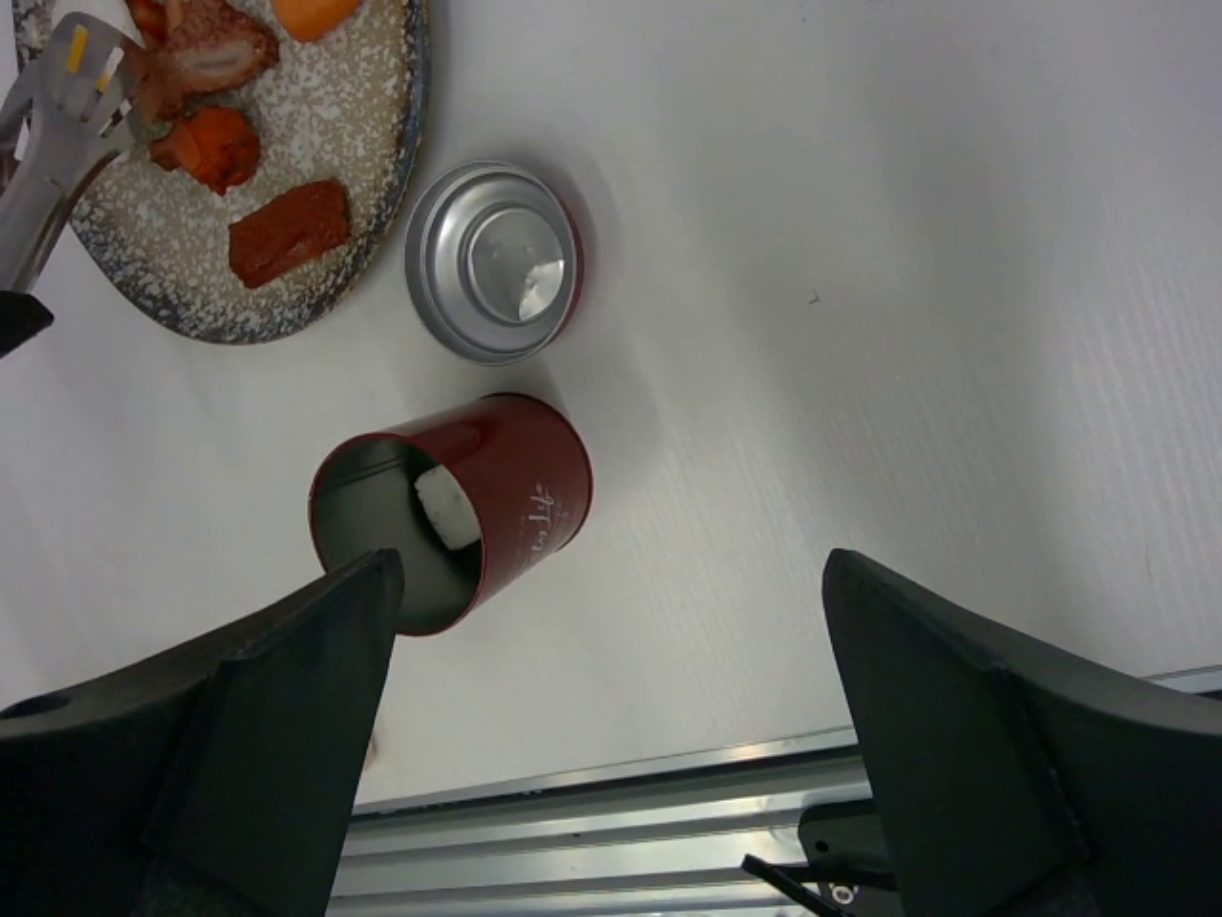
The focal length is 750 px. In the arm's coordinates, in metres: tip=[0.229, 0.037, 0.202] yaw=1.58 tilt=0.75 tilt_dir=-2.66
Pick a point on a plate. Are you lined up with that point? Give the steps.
Plate: at (337, 109)
Going straight down, the gripper lands at: (789, 422)
Error right in the picture ≈ -0.220 m
Error up in the picture ≈ 0.145 m
Picture right, in the arm's axes = (cos(yaw), sin(yaw)) = (cos(1.58), sin(1.58)) = (-0.009, 1.000)
Picture up, in the arm's axes = (-sin(yaw), cos(yaw)) = (-1.000, -0.009)
Move = error right × picture right + error up × picture up = -0.220 × (-0.009, 1.000) + 0.145 × (-1.000, -0.009) = (-0.143, -0.221) m
Target = tip + move = (0.229, 0.037) + (-0.143, -0.221) = (0.086, -0.184) m
Distance to move = √((-0.143)² + (-0.221)²) = 0.263 m
Lined up (within 0.02 m)? 0.263 ≥ 0.02, so no
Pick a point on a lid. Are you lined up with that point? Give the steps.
Lid: at (493, 253)
Going straight down, the gripper lands at: (789, 422)
Error right in the picture ≈ -0.141 m
Error up in the picture ≈ 0.075 m
Picture right, in the arm's axes = (cos(yaw), sin(yaw)) = (cos(1.58), sin(1.58)) = (-0.009, 1.000)
Picture up, in the arm's axes = (-sin(yaw), cos(yaw)) = (-1.000, -0.009)
Move = error right × picture right + error up × picture up = -0.141 × (-0.009, 1.000) + 0.075 × (-1.000, -0.009) = (-0.074, -0.142) m
Target = tip + move = (0.229, 0.037) + (-0.074, -0.142) = (0.155, -0.105) m
Distance to move = √((-0.074)² + (-0.142)²) = 0.160 m
Lined up (within 0.02 m)? 0.160 ≥ 0.02, so no
